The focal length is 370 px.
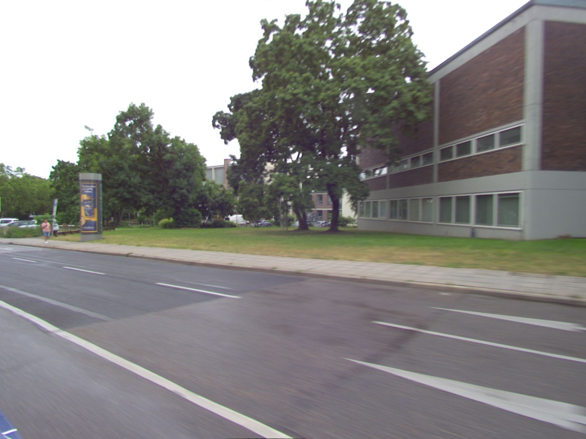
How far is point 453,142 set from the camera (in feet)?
70.1

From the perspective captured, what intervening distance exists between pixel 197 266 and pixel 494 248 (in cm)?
992

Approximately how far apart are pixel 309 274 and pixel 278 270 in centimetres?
107

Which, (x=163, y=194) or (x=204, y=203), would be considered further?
(x=204, y=203)

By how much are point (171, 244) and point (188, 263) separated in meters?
6.96

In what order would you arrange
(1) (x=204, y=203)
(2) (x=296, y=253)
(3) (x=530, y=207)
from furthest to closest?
(1) (x=204, y=203), (3) (x=530, y=207), (2) (x=296, y=253)

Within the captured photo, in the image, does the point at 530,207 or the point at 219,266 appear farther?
the point at 530,207

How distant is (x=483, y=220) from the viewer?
62.3 ft

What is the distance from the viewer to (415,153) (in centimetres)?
2576

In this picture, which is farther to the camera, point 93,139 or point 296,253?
point 93,139

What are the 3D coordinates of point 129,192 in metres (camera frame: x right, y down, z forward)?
(-16.96, -2.74, 36.86)

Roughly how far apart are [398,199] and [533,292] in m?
23.0

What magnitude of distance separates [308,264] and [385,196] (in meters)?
20.7

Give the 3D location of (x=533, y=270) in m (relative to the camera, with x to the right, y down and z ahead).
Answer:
(5.71, 1.17, 9.09)

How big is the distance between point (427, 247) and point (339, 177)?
8134mm

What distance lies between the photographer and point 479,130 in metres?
19.1

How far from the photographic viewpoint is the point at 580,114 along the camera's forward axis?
16.3 m

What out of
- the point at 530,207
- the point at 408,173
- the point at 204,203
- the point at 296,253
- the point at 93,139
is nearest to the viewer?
the point at 296,253

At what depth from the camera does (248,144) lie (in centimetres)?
2317

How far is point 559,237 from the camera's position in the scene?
51.1 ft

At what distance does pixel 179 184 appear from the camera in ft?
126

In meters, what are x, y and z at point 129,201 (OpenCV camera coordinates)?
(-17.15, -1.81, 37.34)

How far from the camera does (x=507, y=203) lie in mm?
17817
